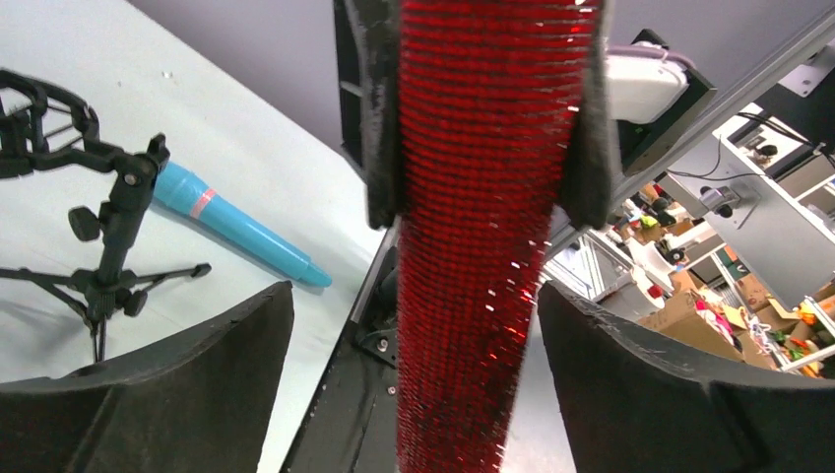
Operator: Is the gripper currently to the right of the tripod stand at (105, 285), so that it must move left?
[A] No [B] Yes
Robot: [B]
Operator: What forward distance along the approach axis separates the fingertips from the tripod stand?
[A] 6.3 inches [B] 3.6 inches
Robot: [B]
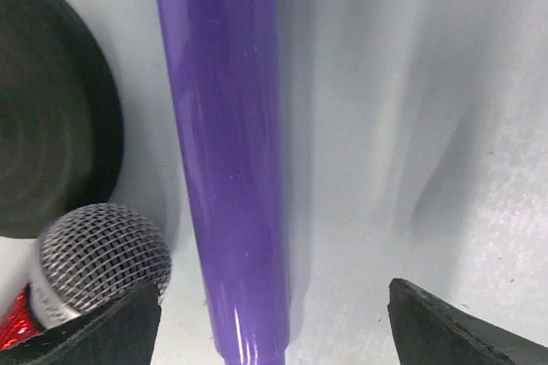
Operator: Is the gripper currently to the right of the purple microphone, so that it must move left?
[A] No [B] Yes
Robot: [B]
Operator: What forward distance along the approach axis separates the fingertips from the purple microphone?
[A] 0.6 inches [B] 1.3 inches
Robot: [B]
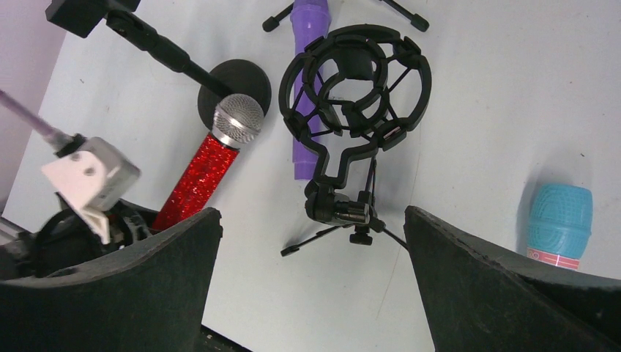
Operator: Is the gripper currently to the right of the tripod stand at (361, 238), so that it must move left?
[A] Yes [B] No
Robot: [B]
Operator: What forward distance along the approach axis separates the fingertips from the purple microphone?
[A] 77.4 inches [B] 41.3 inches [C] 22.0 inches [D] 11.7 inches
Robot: [D]
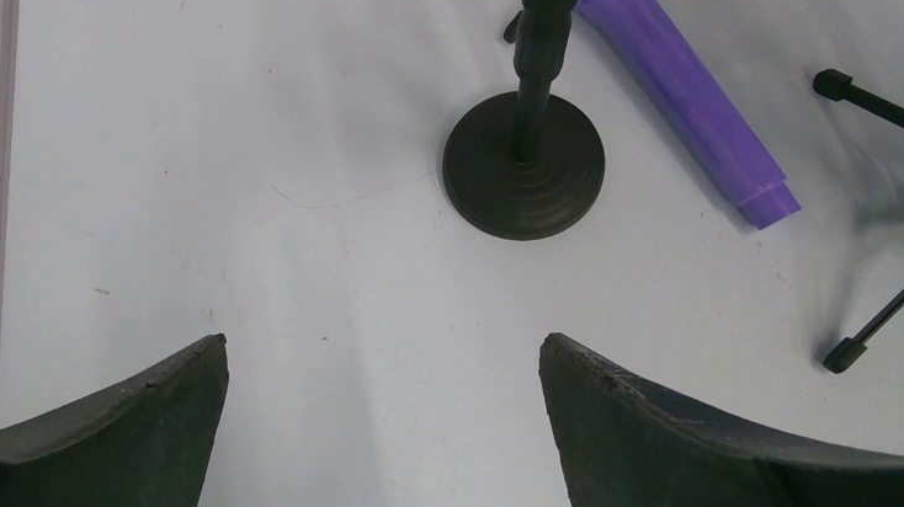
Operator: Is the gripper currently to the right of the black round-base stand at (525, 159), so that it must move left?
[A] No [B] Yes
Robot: [A]
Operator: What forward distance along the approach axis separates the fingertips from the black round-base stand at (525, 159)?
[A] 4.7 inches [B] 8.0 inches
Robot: [B]
